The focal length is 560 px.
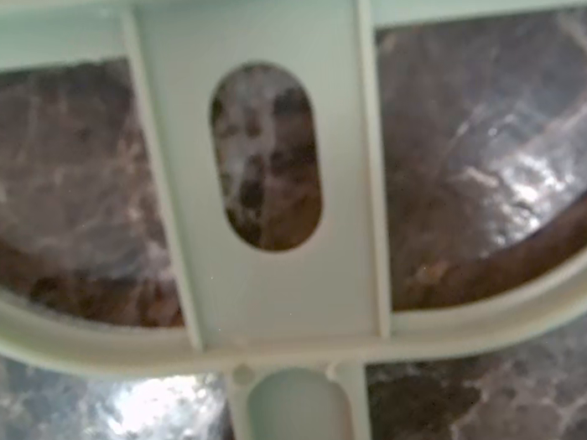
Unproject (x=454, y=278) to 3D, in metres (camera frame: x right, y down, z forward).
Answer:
(0.022, 0.008, 0.074)

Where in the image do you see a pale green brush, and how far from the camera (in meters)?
(263, 167), 0.071 meters

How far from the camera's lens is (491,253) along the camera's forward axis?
73 mm

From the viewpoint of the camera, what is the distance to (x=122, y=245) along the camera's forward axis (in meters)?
0.08

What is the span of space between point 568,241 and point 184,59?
52mm

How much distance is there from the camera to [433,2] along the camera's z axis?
0.06 m

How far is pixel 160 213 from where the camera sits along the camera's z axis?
0.07m

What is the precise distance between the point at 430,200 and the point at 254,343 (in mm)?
29

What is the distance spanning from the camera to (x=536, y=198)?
6.9cm

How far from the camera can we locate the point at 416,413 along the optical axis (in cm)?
8.3

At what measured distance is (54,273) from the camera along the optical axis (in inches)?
3.09

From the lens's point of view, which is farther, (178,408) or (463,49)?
(178,408)

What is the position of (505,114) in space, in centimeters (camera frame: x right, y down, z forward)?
(2.5, -1.2, 6.6)

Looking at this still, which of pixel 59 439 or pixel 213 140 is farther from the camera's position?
pixel 59 439

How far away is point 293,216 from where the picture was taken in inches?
2.86

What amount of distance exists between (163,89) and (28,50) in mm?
15

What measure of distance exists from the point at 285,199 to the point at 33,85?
0.03 metres
